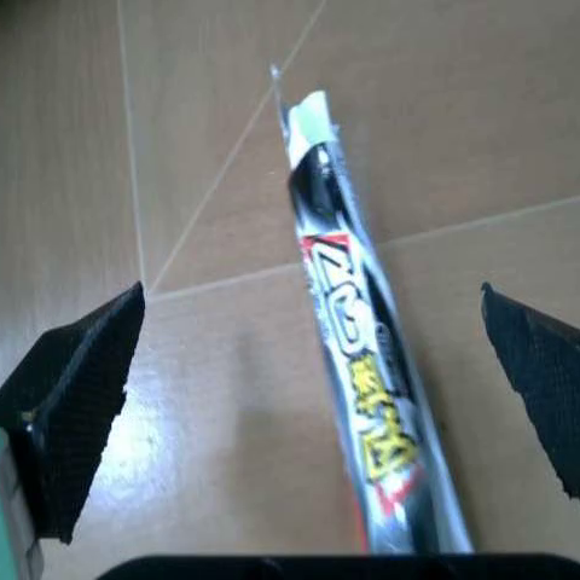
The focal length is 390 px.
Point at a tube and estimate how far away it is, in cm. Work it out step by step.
Pixel: (364, 387)
Endpoints: (318, 327), (396, 303)
Span in pixels = √((396 - 318)² + (327 - 303)²) = 82 px
Actual span ≈ 3.6 cm
Distance = focal length · actual span / span in pixels = 390 · 3.6 / 82 = 17.1 cm
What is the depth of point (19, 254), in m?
0.207
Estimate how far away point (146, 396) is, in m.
0.198
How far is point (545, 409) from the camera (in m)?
0.092
